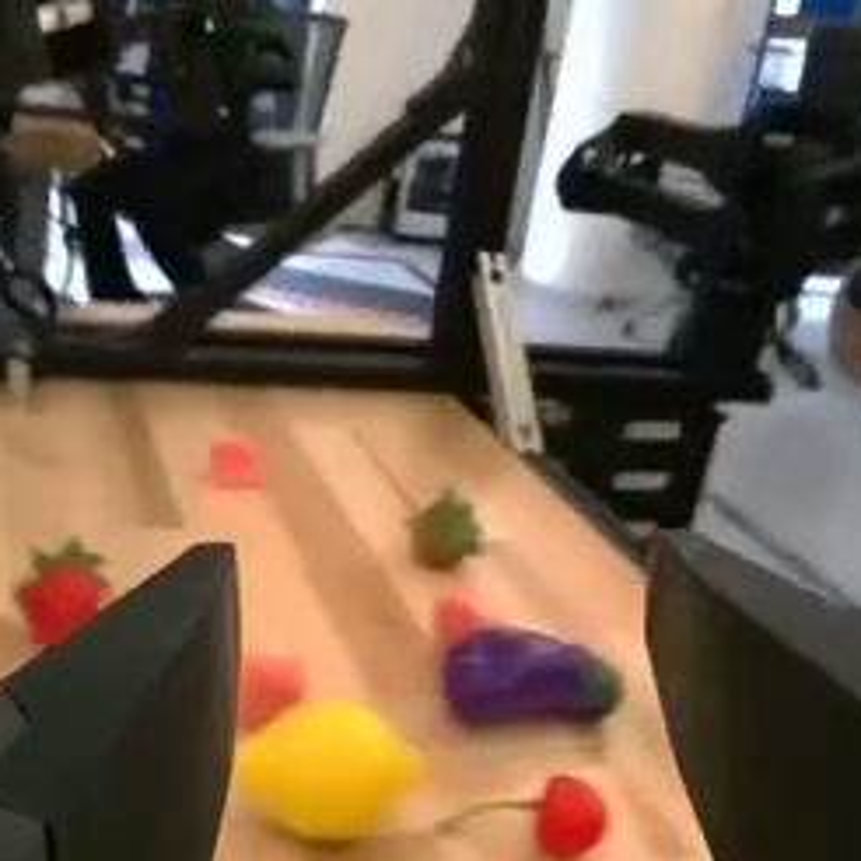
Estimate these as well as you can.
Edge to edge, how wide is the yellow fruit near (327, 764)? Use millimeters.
47
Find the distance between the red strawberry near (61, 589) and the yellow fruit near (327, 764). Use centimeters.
14.3
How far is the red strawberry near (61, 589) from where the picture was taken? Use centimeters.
44.8
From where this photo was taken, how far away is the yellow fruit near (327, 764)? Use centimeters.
35.9
